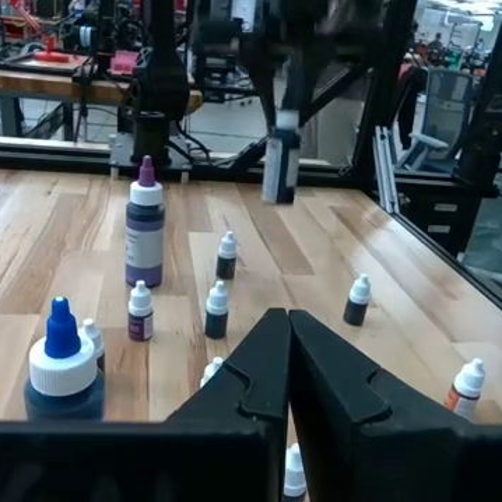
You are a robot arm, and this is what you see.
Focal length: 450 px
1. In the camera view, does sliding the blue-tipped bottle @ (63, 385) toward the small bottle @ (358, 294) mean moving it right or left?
right
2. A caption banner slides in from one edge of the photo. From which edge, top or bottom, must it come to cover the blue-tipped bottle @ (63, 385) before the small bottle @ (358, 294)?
bottom
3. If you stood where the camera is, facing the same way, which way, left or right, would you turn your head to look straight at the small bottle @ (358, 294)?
right
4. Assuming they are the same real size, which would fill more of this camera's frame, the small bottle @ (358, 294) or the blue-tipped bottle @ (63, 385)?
the blue-tipped bottle
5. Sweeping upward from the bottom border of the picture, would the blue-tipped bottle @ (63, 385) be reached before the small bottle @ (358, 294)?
yes
